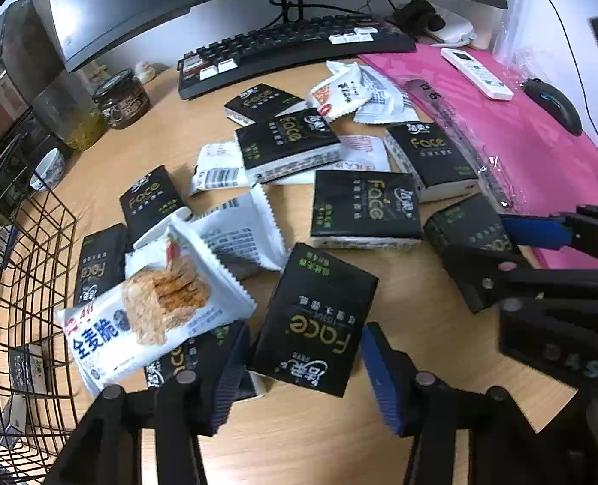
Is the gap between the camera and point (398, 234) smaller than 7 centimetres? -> No.
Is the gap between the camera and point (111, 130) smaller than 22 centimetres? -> No.
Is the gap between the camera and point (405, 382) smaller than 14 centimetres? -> Yes.
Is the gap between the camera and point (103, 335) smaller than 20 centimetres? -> Yes.
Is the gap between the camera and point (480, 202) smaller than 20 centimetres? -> Yes.
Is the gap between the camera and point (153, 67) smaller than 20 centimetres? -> No.
